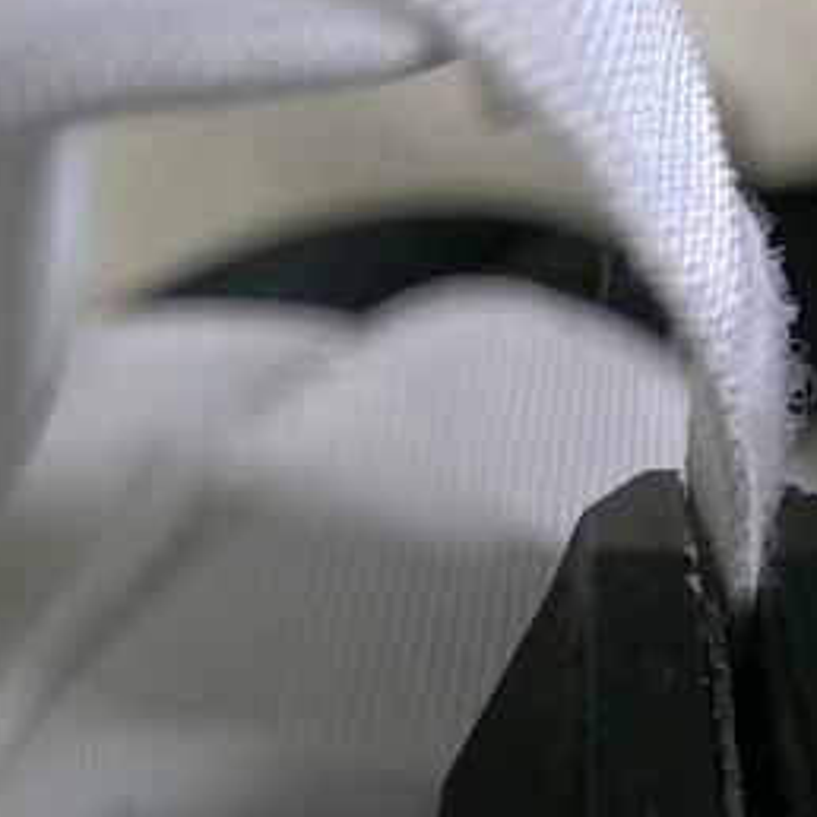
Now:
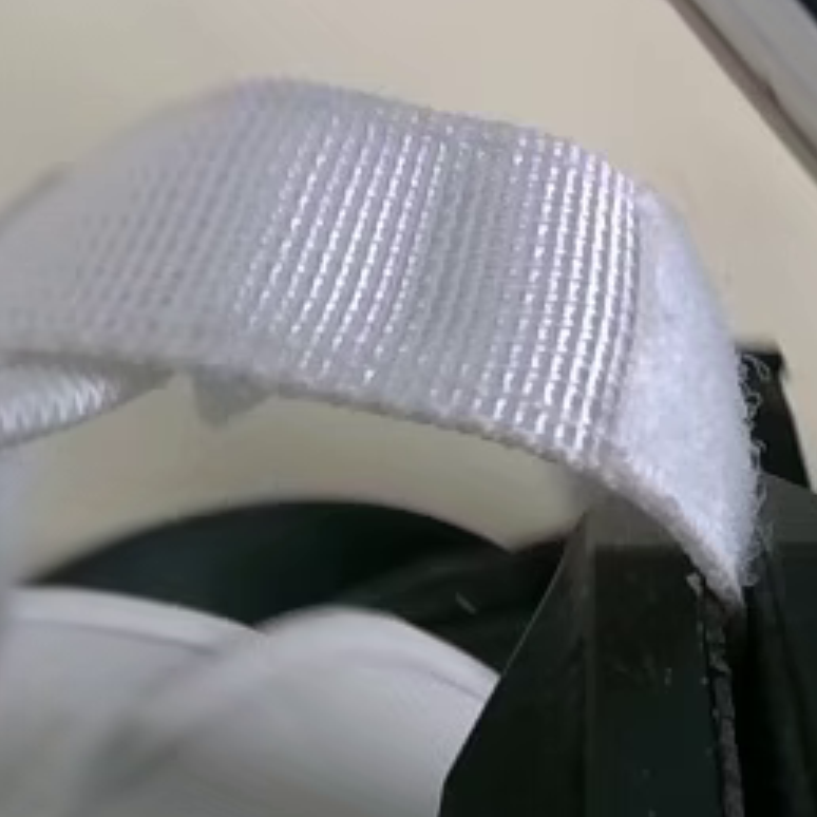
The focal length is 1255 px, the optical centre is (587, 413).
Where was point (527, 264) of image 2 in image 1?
moved
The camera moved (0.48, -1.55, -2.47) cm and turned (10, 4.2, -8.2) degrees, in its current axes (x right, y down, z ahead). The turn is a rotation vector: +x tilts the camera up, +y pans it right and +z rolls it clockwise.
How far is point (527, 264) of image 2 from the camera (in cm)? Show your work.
Same point in image 1: it moved, so can't triangulate
Estimated depth ≈ 7.7 cm
